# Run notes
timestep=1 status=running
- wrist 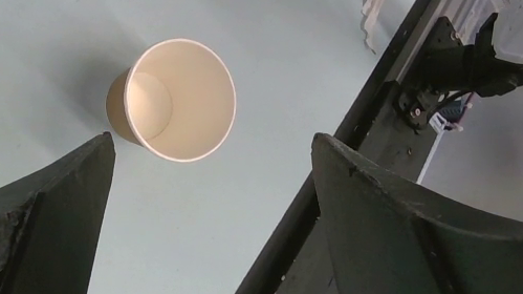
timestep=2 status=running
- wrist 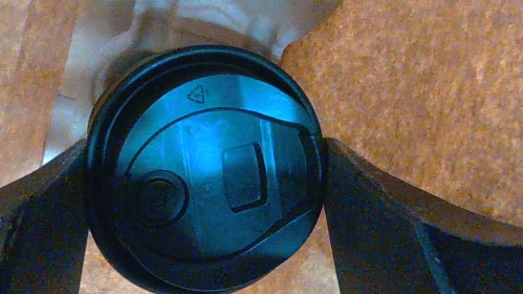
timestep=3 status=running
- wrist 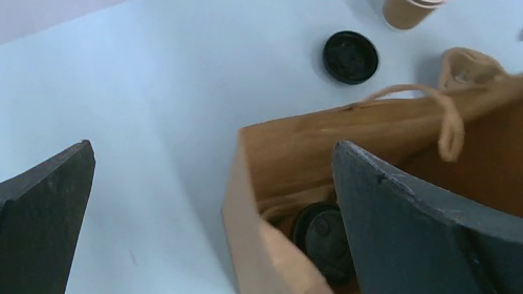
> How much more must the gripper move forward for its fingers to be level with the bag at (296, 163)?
0.120 meters
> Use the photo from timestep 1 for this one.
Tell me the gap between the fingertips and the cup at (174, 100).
0.237 meters
